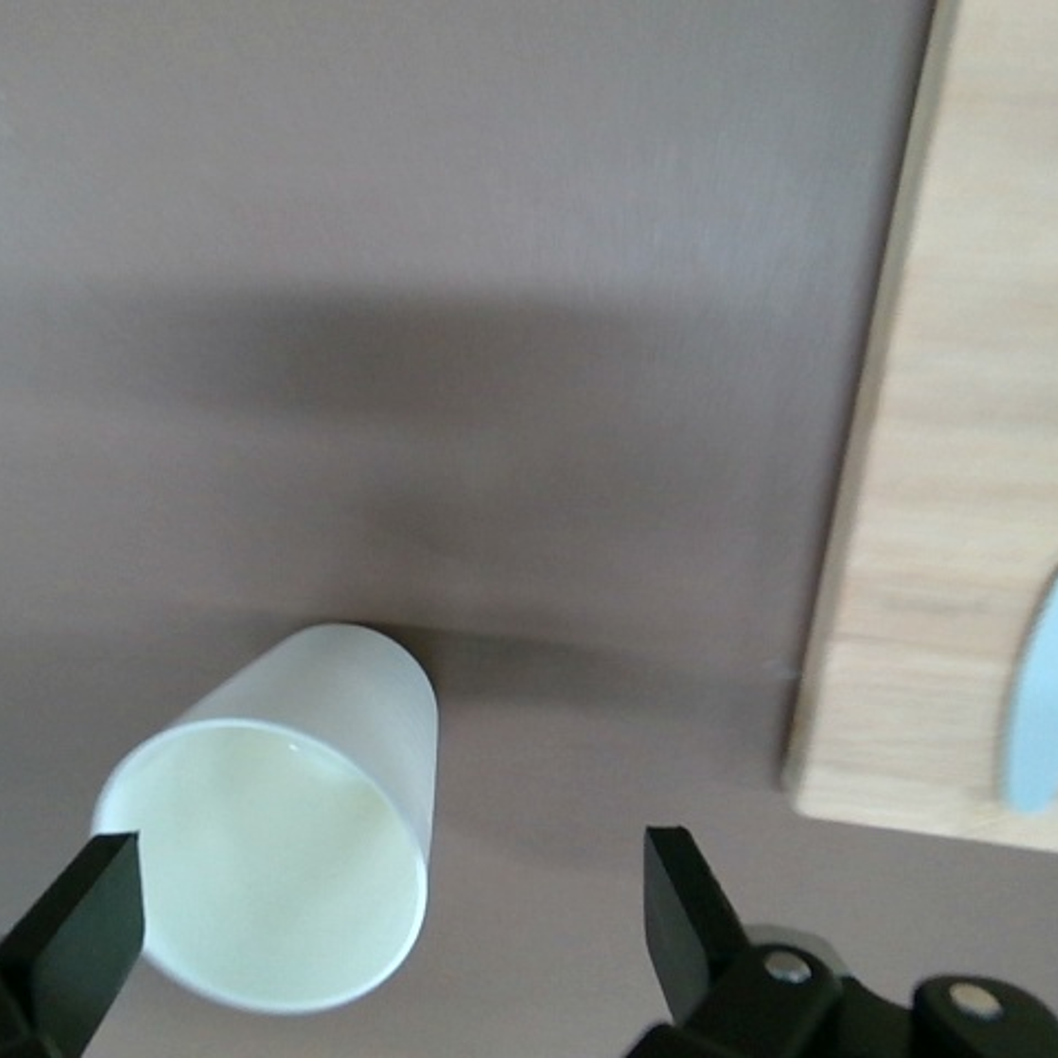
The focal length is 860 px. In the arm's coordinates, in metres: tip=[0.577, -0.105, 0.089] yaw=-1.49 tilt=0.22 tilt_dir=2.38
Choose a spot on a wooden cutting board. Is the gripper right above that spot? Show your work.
Wooden cutting board: at (1008, 397)
Going straight down, the gripper lands at: (460, 655)
Gap right in the picture ~ 0.134 m
Gap up in the picture ~ 0.077 m
Picture right, in the arm's axes = (cos(yaw), sin(yaw)) = (cos(-1.49), sin(-1.49)) = (0.081, -0.997)
Picture up, in the arm's axes = (-sin(yaw), cos(yaw)) = (0.997, 0.081)
Move = gap right * picture right + gap up * picture up = 0.134 * (0.081, -0.997) + 0.077 * (0.997, 0.081) = (0.088, -0.127) m
Target = tip + move = (0.577, -0.105) + (0.088, -0.127) = (0.665, -0.232) m
Distance to move = sqrt(0.088**2 + (-0.127)**2) = 0.155 m
Lined up (within 0.02 m)? 0.155 >= 0.02, so no
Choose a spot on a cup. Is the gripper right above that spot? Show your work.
Cup: at (281, 849)
Going straight down, the gripper lands at: (460, 655)
Gap right in the picture ~ -0.046 m
Gap up in the picture ~ -0.044 m
Picture right, in the arm's axes = (cos(yaw), sin(yaw)) = (cos(-1.49), sin(-1.49)) = (0.081, -0.997)
Picture up, in the arm's axes = (-sin(yaw), cos(yaw)) = (0.997, 0.081)
Move = gap right * picture right + gap up * picture up = -0.046 * (0.081, -0.997) + (-0.044) * (0.997, 0.081) = (-0.048, 0.042) m
Target = tip + move = (0.577, -0.105) + (-0.048, 0.042) = (0.529, -0.063) m
Distance to move = sqrt((-0.048)**2 + 0.042**2) = 0.064 m
Lined up (within 0.02 m)? 0.064 >= 0.02, so no
